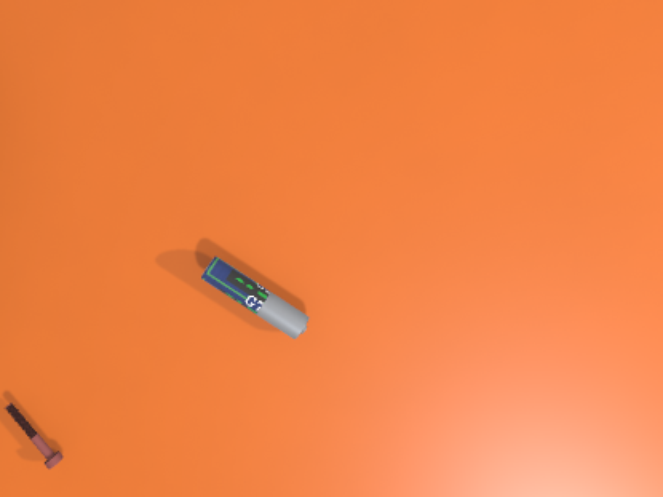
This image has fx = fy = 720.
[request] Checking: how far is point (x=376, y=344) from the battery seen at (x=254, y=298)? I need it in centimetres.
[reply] Straight line: 5.3 cm.
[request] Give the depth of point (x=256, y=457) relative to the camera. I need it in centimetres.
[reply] It's roughly 29.9 cm from the lens.
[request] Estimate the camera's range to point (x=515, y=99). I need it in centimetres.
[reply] It's 26.7 cm away.
